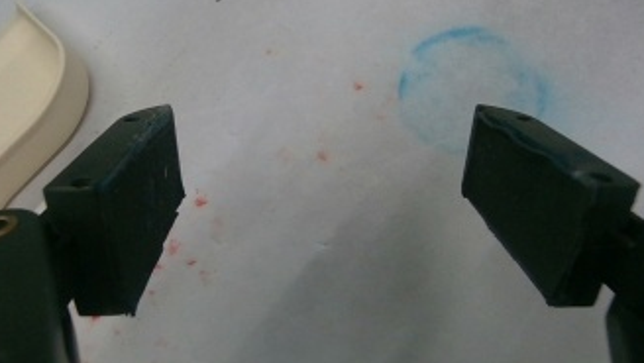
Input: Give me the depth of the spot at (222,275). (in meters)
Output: 0.136 m.
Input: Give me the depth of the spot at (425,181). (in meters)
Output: 0.133 m.
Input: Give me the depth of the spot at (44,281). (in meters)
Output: 0.059 m.
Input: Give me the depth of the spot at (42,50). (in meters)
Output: 0.197 m.
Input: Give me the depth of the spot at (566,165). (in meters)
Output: 0.076 m.
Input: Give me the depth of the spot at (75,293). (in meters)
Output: 0.077 m.
